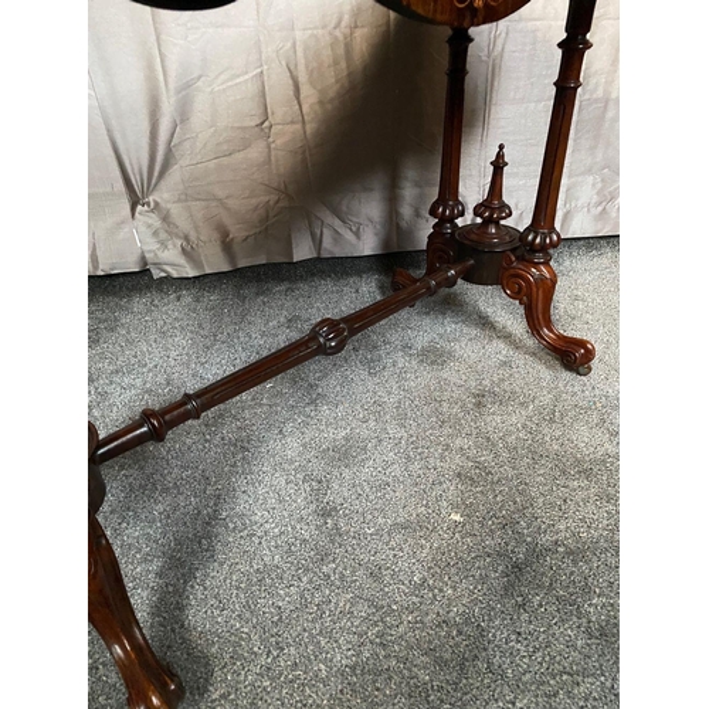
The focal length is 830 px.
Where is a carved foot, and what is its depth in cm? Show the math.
Position in the image: (540, 309)
Opposite edges: (506, 254), (584, 373)
Span in pixels = sqrt((584 - 506)**2 + (373 - 254)**2) = 142 px
Real span ~ 21.8 cm
Depth = focal length * real span / span in pixels = 830 * 21.8 / 142 = 127.4 cm
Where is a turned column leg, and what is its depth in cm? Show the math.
Position in the image: (448, 166)
Opposite edges: (428, 274), (465, 30)
Span in pixels = sqrt((465 - 428)**2 + (274 - 30)**2) = 247 px
Real span ~ 41.0 cm
Depth = focal length * real span / span in pixels = 830 * 41.0 / 247 = 137.8 cm
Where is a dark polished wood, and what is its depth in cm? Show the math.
Position in the image: (272, 365)
Opposite edges: (91, 458), (471, 263)
Span in pixels = sqrt((471 - 91)**2 + (458 - 263)**2) = 427 px
Real span ~ 56.4 cm
Depth = focal length * real span / span in pixels = 830 * 56.4 / 427 = 109.6 cm
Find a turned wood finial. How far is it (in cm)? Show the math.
Position in the image: (491, 214)
Opposite edges: (485, 250), (502, 143)
Span in pixels = sqrt((502 - 485)**2 + (250 - 143)**2) = 108 px
Real span ~ 17.7 cm
Depth = focal length * real span / span in pixels = 830 * 17.7 / 108 = 136.0 cm
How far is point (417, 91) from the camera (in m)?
1.48
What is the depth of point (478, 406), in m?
1.20
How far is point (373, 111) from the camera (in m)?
1.48
